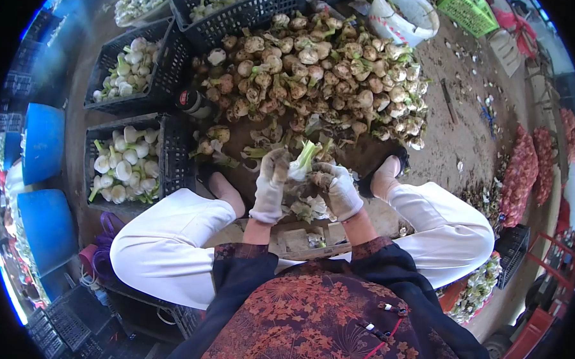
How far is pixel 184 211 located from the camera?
42.9 centimetres

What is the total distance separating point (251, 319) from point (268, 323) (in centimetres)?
2.9

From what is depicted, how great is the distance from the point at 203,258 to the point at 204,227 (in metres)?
0.102

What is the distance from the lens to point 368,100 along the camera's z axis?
0.532 m

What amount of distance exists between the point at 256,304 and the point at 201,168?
0.539 m

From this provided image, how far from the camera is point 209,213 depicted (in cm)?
47.5

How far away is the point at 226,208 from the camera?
0.532 m

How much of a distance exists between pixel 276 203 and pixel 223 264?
160 millimetres

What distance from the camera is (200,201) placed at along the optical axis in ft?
1.653

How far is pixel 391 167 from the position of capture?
23.09 inches

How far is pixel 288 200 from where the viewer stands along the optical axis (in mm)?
659

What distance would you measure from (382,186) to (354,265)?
0.952 feet

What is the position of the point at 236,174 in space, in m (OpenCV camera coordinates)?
(-0.176, -0.017, 0.671)

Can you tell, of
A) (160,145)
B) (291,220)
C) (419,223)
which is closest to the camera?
(419,223)

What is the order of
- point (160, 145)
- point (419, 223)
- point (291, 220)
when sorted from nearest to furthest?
1. point (419, 223)
2. point (160, 145)
3. point (291, 220)

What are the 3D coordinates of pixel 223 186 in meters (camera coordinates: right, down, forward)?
(-0.202, 0.021, 0.609)

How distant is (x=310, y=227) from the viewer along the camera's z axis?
26.63 inches

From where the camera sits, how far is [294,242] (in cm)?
70.3

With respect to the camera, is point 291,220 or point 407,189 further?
point 291,220

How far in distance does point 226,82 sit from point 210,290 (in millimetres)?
562

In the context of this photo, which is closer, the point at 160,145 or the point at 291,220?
the point at 160,145

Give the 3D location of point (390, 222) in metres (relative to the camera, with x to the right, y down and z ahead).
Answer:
(0.399, 0.166, 0.686)
